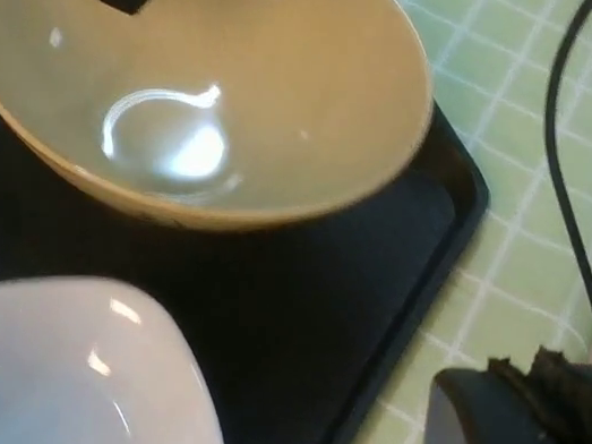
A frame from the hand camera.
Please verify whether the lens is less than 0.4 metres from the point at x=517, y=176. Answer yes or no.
no
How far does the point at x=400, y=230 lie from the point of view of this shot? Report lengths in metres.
~0.536 metres
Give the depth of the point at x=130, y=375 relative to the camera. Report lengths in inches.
~16.5 inches
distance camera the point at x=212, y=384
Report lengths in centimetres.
~44.7 centimetres
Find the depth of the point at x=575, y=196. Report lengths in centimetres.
~59.7 centimetres
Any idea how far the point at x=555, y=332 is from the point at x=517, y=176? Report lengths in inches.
~4.1 inches
